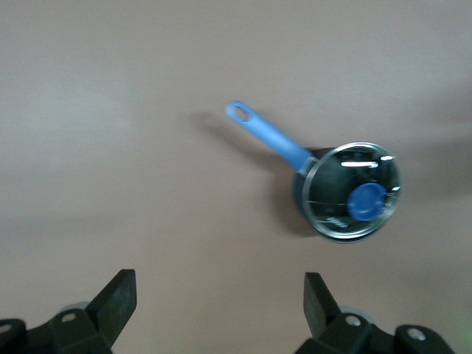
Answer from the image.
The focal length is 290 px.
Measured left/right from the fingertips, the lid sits 7.8 inches right.
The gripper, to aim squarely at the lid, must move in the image up.
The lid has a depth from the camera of 18.7 inches.
